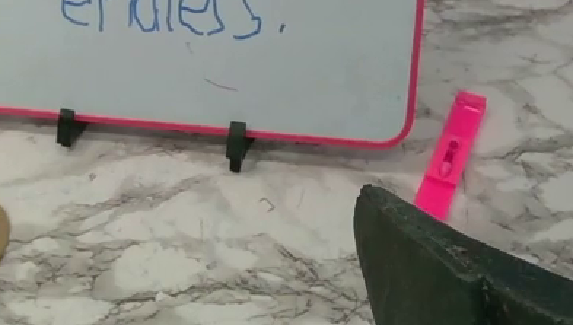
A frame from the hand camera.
Kindly provide the distance between pixel [280, 24] and pixel [91, 105]. Use cm.
Answer:
17.8 cm
Kindly provide the distance between pixel [18, 212] and pixel [142, 32]. Use cm.
Answer:
18.2 cm
Kindly provide the distance between pixel [406, 57] and pixel [553, 150]. Use cm.
Answer:
15.2 cm
